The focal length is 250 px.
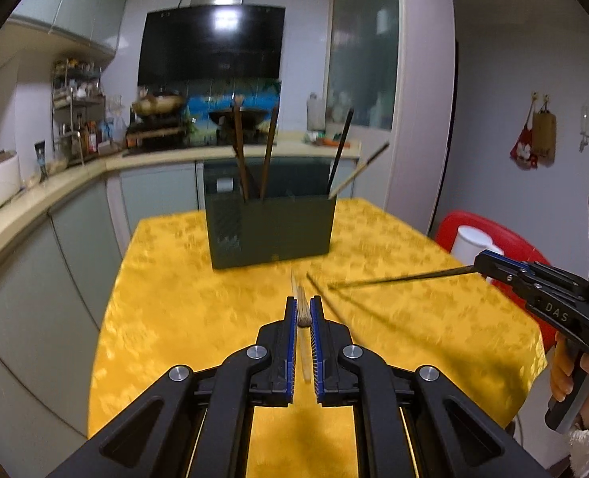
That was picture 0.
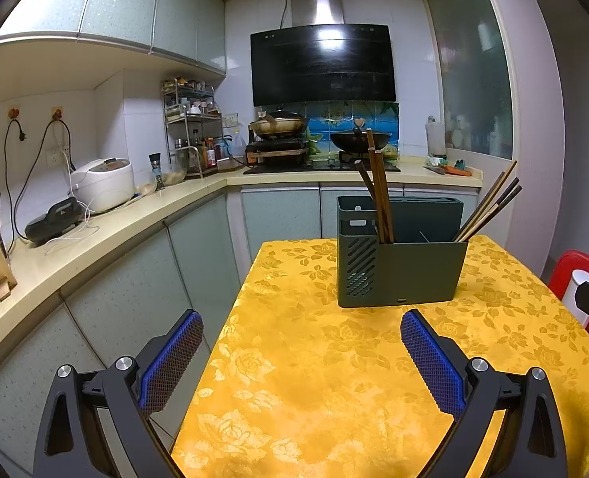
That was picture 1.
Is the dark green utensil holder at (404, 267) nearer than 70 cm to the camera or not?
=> Yes
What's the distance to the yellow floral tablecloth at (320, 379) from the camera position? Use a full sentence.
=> The yellow floral tablecloth at (320, 379) lies at roughly 25.7 cm from the camera.
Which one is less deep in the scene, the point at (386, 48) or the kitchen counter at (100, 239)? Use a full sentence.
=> In the depth comparison of the point at (386, 48) and the kitchen counter at (100, 239), the closer one is the kitchen counter at (100, 239).
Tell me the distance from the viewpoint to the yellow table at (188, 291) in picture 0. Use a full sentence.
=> Relative to the camera, the yellow table at (188, 291) in picture 0 sits at a depth of 33.3 cm.
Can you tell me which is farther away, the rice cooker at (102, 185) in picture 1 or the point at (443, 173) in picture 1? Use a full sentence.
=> Of the rice cooker at (102, 185) in picture 1 and the point at (443, 173) in picture 1, the one with the larger depth is the point at (443, 173) in picture 1.
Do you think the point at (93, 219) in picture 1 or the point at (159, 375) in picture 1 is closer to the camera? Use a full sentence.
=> Of the point at (93, 219) in picture 1 and the point at (159, 375) in picture 1, nearest the camera position is the point at (159, 375) in picture 1.
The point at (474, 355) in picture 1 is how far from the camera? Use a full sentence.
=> The distance from the camera to the point at (474, 355) in picture 1 is 23.9 cm.
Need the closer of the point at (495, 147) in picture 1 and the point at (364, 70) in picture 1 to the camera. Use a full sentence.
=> Checking the point at (495, 147) in picture 1 against the point at (364, 70) in picture 1, the one with less depth is the point at (495, 147) in picture 1.
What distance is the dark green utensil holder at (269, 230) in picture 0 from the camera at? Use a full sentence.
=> The photo places the dark green utensil holder at (269, 230) in picture 0 at a depth of 38.0 cm.
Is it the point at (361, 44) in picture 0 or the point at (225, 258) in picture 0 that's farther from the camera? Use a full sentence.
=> Between the point at (361, 44) in picture 0 and the point at (225, 258) in picture 0, the object deeper in the scene is the point at (361, 44) in picture 0.
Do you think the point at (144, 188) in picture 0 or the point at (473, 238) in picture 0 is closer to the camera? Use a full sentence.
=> In the comparison between the point at (144, 188) in picture 0 and the point at (473, 238) in picture 0, the closer to the camera is the point at (473, 238) in picture 0.
